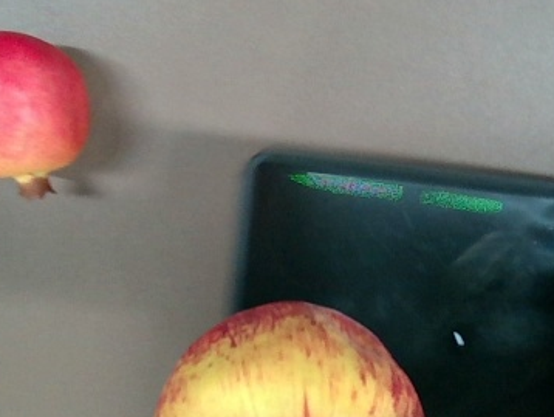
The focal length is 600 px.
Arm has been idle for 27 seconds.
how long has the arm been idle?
27 seconds
the depth at the point at 516,99, in centimeters?
Approx. 37.1 centimeters
Could you estimate how far the point at 203,282 is from the camera, in centimeters?
Approx. 40.0 centimeters
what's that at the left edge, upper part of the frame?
It's a pomegranate, partly cut off by the edge of the frame.
Estimate the distance from the camera to the point at 113,224. Report lengths in centimeters.
Approx. 39.1 centimeters
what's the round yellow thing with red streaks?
an apple
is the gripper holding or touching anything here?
can't tell, no gripper in view
The black box near 523,330 is how far from the camera, in centimeters?
Approx. 40.5 centimeters
